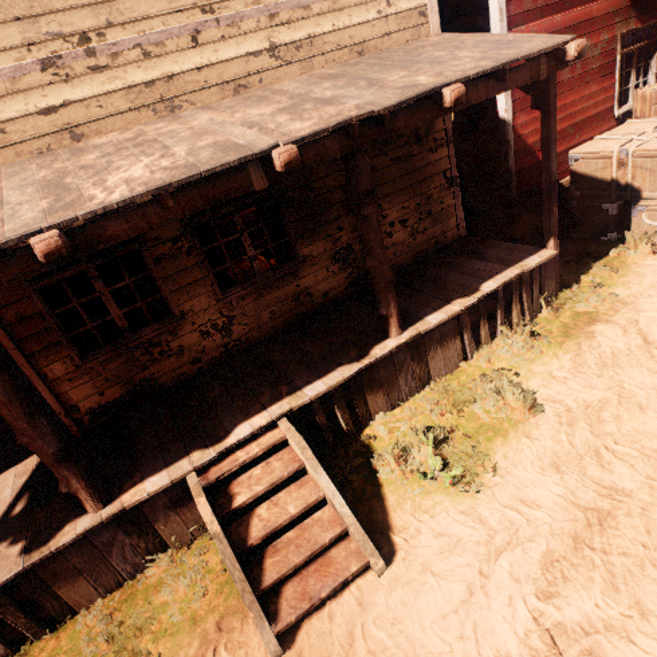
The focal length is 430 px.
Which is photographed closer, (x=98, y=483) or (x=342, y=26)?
(x=98, y=483)

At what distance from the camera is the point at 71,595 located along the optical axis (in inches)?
177

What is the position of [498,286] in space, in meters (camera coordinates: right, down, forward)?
(2.45, -0.60, 6.18)

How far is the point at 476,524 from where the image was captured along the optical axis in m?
4.21

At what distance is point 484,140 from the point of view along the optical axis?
863 centimetres

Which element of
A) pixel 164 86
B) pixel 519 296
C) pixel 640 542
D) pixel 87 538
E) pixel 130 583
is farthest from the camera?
pixel 519 296

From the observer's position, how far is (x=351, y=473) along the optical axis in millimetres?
5217

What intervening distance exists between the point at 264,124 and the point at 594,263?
6662mm

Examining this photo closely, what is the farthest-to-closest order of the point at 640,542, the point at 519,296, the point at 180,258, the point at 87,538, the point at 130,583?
the point at 519,296 > the point at 180,258 > the point at 130,583 > the point at 87,538 > the point at 640,542

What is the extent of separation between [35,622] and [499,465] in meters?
5.17

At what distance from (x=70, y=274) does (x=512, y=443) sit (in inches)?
222

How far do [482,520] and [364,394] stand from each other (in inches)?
81.4

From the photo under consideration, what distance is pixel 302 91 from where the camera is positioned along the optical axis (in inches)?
205

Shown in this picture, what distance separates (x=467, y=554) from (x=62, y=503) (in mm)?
4315

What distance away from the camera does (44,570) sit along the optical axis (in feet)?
14.0

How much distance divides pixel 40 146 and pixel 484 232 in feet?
27.7

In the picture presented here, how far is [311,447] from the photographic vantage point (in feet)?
17.9

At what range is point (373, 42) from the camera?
248 inches

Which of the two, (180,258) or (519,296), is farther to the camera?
(519,296)

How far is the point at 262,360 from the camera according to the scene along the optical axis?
6.22 meters

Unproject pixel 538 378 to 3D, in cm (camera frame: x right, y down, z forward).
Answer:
(285, 69, 575)

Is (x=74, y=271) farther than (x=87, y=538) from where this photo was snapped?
Yes

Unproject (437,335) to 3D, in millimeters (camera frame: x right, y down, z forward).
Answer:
(1542, 113, 6002)
